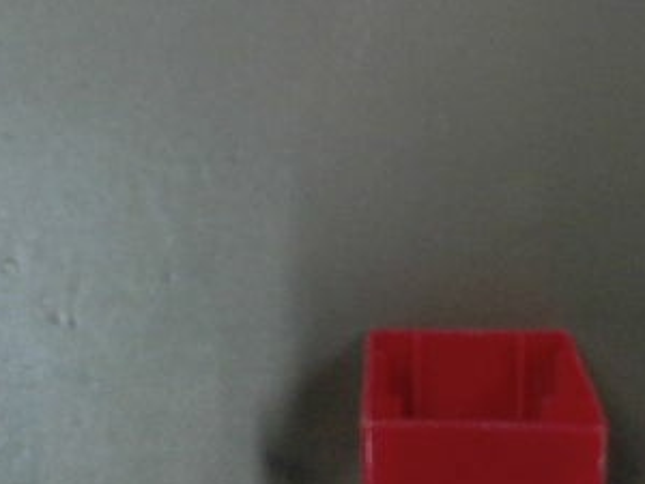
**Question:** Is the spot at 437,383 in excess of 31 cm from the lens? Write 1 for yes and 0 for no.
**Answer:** 0

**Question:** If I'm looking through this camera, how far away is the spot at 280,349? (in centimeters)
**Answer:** Somewhere near 15.7 cm.

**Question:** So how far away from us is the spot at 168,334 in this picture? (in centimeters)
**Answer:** That's 15.8 cm.

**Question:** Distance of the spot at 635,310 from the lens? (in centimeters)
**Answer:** 15.0 cm.

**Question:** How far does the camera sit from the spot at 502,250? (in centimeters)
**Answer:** The depth is 14.9 cm.

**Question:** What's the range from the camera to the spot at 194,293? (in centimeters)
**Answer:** Estimated at 15.6 cm.

